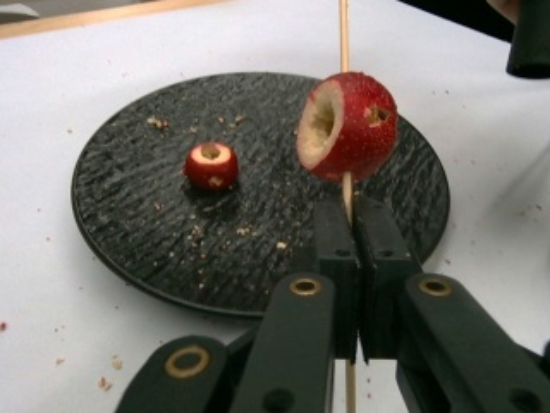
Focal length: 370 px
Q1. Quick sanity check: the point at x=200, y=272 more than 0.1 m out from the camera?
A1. Yep

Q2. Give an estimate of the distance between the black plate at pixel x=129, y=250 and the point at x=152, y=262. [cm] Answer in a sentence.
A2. The direct distance between the black plate at pixel x=129, y=250 and the point at x=152, y=262 works out to 1.2 cm.

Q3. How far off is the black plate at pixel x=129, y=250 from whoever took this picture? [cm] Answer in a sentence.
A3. The z-distance from the camera to the black plate at pixel x=129, y=250 is 17.3 cm.

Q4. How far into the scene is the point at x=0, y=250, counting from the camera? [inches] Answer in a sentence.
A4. The point at x=0, y=250 appears at a camera distance of 7.7 in.

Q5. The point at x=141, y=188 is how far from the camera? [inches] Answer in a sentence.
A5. The camera is separated from the point at x=141, y=188 by 8.3 in.

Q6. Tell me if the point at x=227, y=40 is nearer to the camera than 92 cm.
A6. Yep

